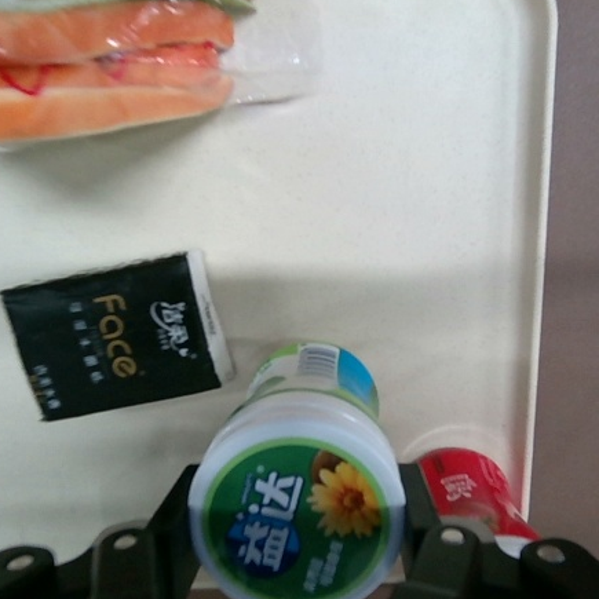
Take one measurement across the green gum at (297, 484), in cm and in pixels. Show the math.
Real size ≈ 5.1 cm
Edges: (190, 514), (395, 457)
Apparent size = √((395 - 190)² + (514 - 457)²) = 213 px
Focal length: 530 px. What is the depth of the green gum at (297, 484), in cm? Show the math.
Depth = focal length × real size / apparent size = 530 × 5.1 / 213 = 12.7 cm
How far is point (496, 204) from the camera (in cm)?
21.8
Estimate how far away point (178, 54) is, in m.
0.167
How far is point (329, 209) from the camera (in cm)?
21.7
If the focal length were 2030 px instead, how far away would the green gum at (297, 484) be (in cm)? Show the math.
Depth = focal length × real size / apparent size = 2030 × 5.1 / 213 = 48.6 cm
